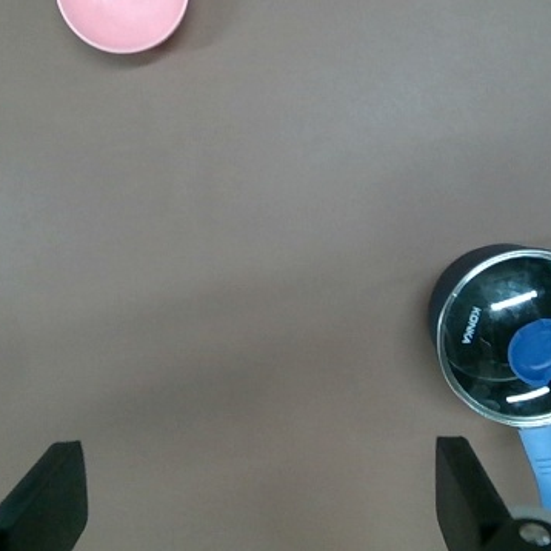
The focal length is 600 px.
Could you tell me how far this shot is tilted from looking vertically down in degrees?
11
